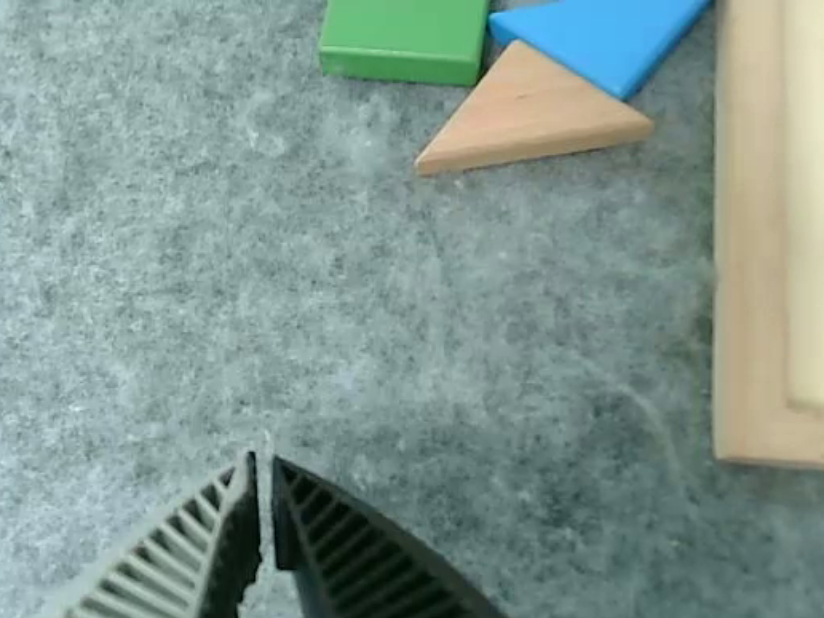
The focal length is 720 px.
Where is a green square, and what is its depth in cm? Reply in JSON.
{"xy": [406, 34], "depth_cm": 9.6}
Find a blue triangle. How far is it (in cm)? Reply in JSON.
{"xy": [599, 40], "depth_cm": 9.4}
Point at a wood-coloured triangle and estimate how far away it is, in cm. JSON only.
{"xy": [526, 128], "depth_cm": 9.4}
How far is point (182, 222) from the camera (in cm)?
10.0
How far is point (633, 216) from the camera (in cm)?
9.3
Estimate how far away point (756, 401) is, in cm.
8.4
